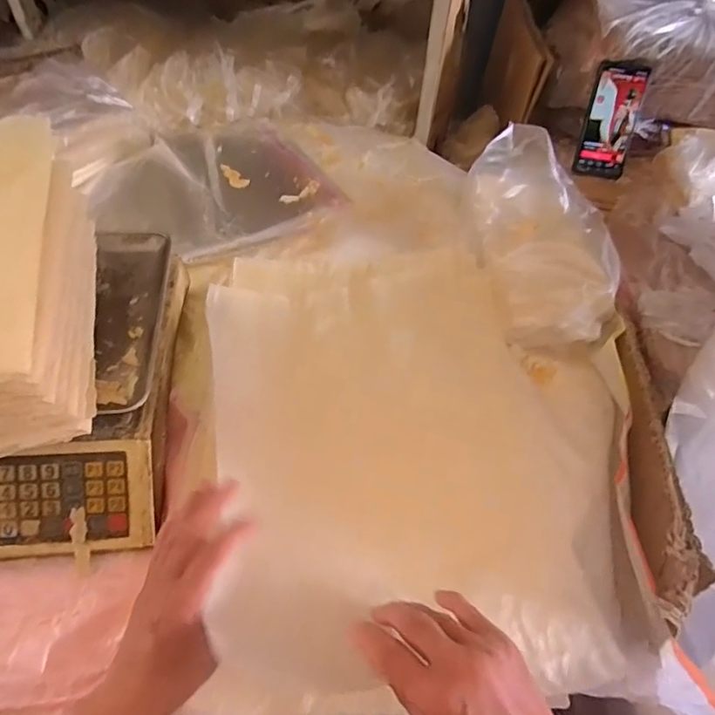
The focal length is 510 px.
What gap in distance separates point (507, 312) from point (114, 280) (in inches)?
17.75

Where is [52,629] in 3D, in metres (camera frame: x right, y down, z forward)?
(-0.251, 0.224, 0.418)

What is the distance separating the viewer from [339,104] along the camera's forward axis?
98.5cm

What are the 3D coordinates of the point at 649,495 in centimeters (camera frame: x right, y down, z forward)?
(27.6, 13.1, 48.1)

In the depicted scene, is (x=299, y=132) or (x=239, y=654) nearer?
(x=239, y=654)

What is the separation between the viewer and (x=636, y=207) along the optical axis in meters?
0.757

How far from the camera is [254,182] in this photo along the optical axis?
81.8 centimetres

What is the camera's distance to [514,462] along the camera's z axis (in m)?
0.505

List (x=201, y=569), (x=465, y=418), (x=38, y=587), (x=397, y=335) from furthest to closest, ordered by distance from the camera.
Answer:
(x=397, y=335)
(x=465, y=418)
(x=38, y=587)
(x=201, y=569)

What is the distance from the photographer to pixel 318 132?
2.897ft

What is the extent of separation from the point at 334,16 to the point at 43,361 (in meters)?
1.083

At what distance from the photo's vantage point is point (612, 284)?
1.944ft

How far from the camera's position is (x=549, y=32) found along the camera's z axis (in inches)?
35.97

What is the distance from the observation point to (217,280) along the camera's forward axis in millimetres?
667

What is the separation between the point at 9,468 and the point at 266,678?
27.9 centimetres

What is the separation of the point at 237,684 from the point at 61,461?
9.36 inches

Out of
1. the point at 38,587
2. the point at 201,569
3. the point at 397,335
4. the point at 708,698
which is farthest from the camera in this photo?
the point at 397,335

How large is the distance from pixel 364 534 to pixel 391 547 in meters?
0.027

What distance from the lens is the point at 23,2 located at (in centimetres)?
91.2

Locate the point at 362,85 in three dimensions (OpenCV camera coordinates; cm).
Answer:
(0.9, -51.5, 96.0)

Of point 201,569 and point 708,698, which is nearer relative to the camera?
point 201,569

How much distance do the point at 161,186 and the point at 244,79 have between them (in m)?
0.302

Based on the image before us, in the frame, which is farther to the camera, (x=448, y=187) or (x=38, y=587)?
(x=448, y=187)
